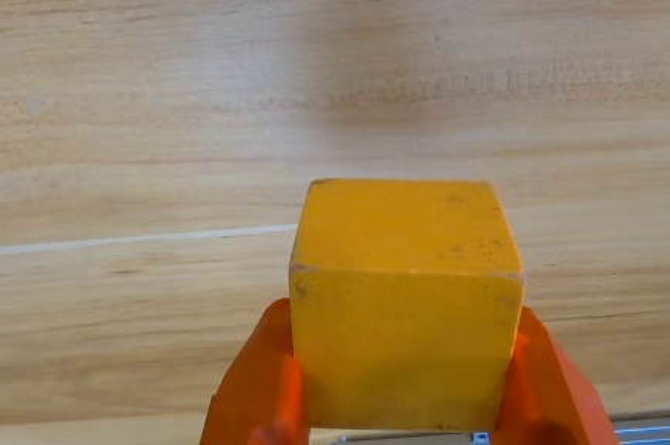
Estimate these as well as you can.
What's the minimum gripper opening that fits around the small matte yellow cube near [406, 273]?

4 centimeters

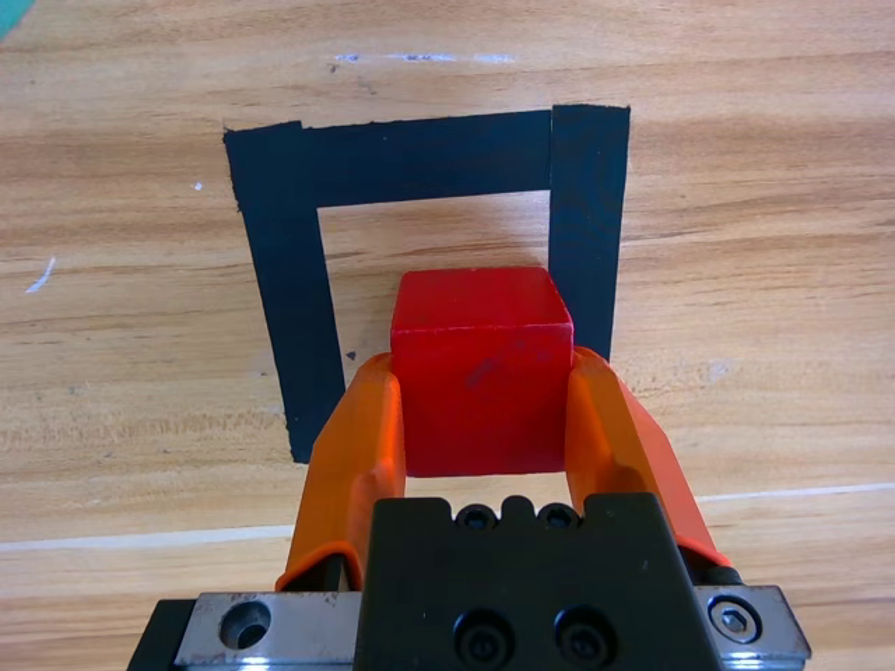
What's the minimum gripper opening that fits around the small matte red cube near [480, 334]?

4 centimeters

